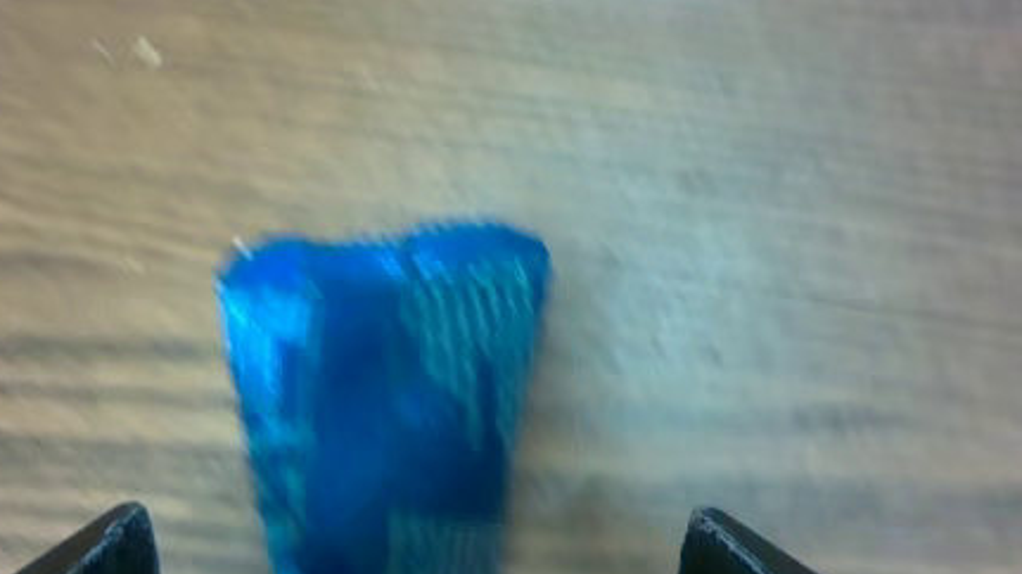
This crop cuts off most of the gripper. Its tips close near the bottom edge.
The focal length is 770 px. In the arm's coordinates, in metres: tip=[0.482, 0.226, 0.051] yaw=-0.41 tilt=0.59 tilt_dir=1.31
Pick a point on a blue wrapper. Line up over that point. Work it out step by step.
Blue wrapper: at (380, 328)
Where the gripper would land: (434, 507)
Error right in the picture ≈ -0.009 m
Error up in the picture ≈ 0.030 m
Picture right, in the arm's axes = (cos(yaw), sin(yaw)) = (cos(-0.41), sin(-0.41)) = (0.917, -0.399)
Picture up, in the arm's axes = (-sin(yaw), cos(yaw)) = (0.399, 0.917)
Move = error right * picture right + error up * picture up = -0.009 * (0.917, -0.399) + 0.030 * (0.399, 0.917) = (0.004, 0.031) m
Goal = tip + move = (0.482, 0.226) + (0.004, 0.031) = (0.486, 0.257) m
Length of the move = sqrt(0.004^2 + 0.031^2) = 0.031 m
Lined up to begin with (within 0.02 m)? 0.031 >= 0.02, so no
